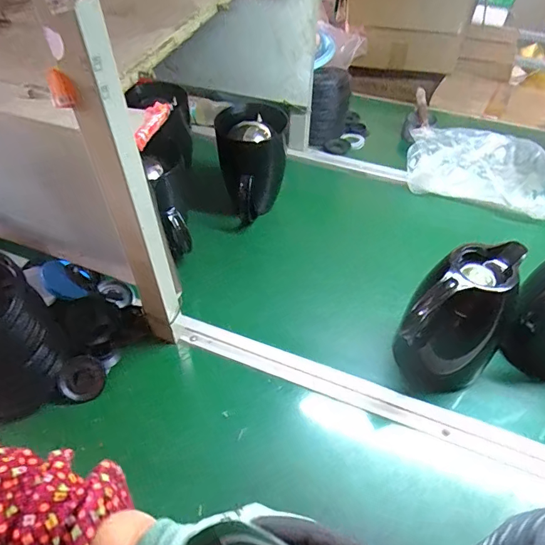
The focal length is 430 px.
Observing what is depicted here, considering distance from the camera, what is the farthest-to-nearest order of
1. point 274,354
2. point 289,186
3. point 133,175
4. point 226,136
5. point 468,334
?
point 289,186 > point 226,136 > point 274,354 > point 468,334 > point 133,175

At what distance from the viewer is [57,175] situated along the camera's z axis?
57.6 centimetres

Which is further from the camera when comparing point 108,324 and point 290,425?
point 108,324

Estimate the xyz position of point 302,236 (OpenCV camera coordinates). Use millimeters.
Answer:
(62, -73, 871)

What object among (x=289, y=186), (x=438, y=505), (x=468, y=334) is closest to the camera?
(x=438, y=505)

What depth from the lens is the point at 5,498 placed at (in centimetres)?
31.8

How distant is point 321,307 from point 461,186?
423 millimetres

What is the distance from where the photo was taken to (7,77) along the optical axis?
52.4 cm

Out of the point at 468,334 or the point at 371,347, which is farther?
the point at 371,347

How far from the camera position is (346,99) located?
1.04m

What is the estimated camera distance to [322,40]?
1096 millimetres

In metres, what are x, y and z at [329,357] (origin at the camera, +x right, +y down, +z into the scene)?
(0.089, 0.131, 0.656)

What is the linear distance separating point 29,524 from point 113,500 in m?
0.06

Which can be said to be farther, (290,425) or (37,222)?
(37,222)

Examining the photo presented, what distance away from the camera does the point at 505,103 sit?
145.6 cm

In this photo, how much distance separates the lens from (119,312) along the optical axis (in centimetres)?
68.4

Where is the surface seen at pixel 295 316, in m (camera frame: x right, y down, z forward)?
(0.039, 0.074, 0.711)

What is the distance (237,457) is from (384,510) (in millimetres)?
189

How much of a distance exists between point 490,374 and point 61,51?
0.66 m

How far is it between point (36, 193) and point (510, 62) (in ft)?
6.10

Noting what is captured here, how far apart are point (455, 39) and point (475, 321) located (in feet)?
4.61

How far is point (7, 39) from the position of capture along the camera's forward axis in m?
0.57

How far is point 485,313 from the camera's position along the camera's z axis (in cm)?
53.9
